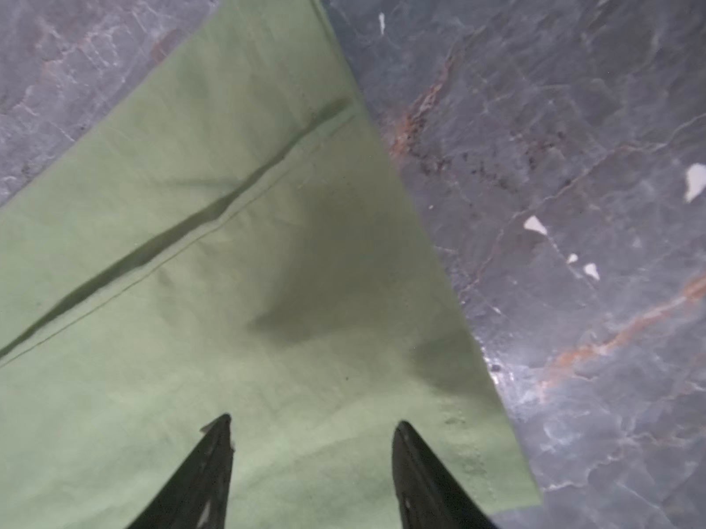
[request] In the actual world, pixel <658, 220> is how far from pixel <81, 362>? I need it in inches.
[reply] 9.2 inches
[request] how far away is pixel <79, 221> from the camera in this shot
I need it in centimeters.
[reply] 11.8 centimeters
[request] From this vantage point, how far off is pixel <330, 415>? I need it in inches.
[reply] 5.1 inches
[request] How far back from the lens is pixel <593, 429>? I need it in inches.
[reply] 5.0 inches
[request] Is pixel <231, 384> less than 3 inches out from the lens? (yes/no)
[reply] no
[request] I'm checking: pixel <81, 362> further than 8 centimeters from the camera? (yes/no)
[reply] yes
